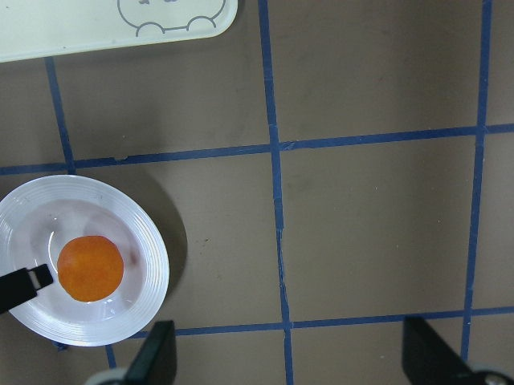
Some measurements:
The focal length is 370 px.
In this view, is the white round plate at <52, 210> located to the right of the fingertips? Answer yes or no. no
What displacement of the orange at <90, 264>, in camera-frame left/right, up/down and forward/back, would make it coincide with the white round plate at <52, 210>? left: 52 mm, up: 61 mm, forward: 15 mm
